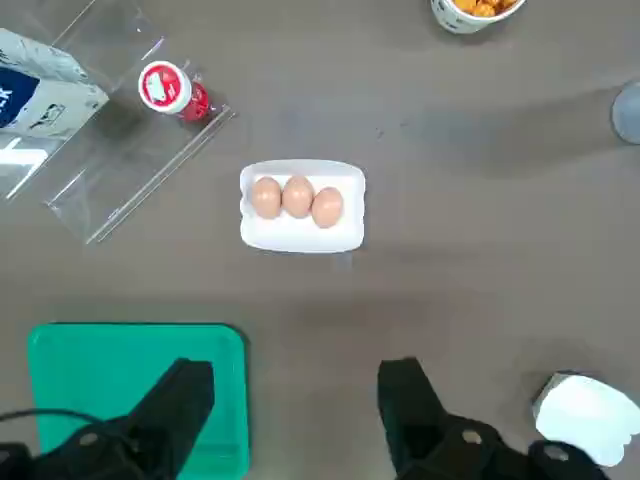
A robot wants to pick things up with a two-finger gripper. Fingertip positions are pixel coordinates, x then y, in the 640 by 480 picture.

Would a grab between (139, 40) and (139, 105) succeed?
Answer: No

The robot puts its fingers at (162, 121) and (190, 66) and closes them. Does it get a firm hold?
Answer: Yes

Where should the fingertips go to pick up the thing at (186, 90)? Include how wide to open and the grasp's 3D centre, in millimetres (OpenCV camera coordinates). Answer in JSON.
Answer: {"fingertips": [[160, 120], [186, 62]], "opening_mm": 74, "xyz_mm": [-179, -182, 459]}

